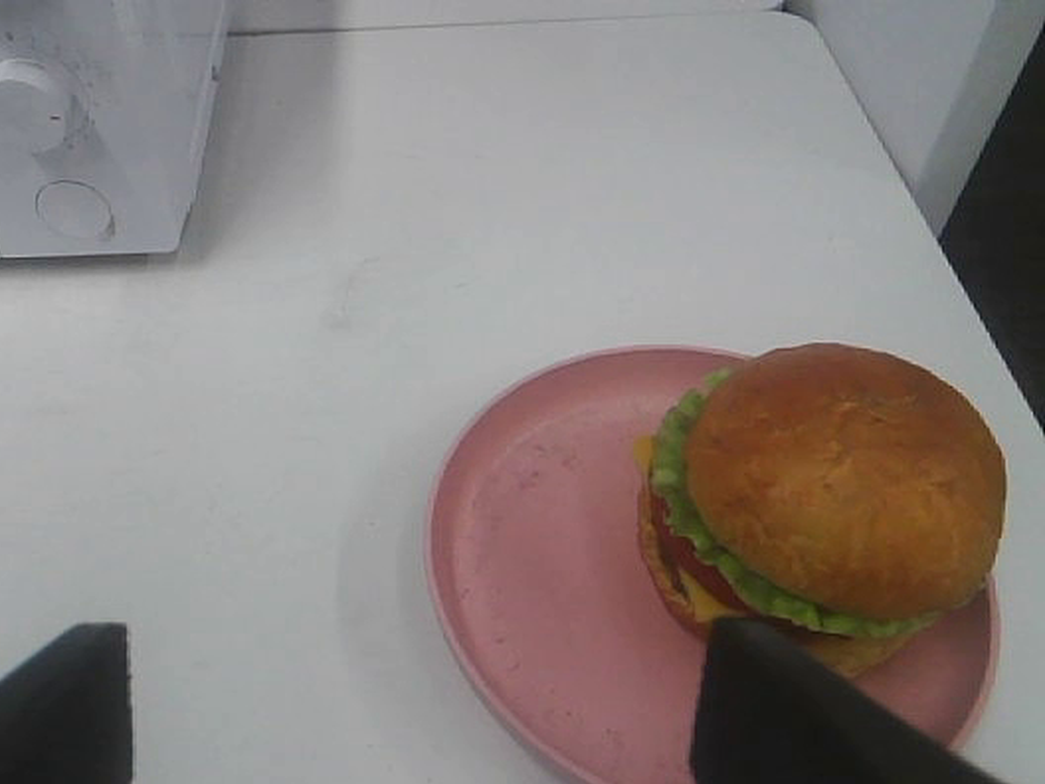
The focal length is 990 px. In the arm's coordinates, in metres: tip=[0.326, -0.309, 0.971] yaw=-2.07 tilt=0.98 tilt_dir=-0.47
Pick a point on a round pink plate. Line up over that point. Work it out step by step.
Round pink plate: at (543, 575)
Where the gripper would land: below the picture
Offset right in the picture: about 0.049 m
Offset up in the picture: about 0.137 m
Picture right, in the arm's axes = (cos(yaw), sin(yaw)) = (cos(-2.07), sin(-2.07)) = (-0.479, -0.878)
Picture up, in the arm's axes = (-sin(yaw), cos(yaw)) = (0.878, -0.479)
Move = offset right * picture right + offset up * picture up = 0.049 * (-0.479, -0.878) + 0.137 * (0.878, -0.479) = (0.097, -0.109) m
Target = tip + move = (0.326, -0.309) + (0.097, -0.109) = (0.423, -0.418) m
Distance to move = sqrt(0.097^2 + (-0.109)^2) = 0.146 m
Lined up already (within 0.02 m)? 0.146 >= 0.02, so no
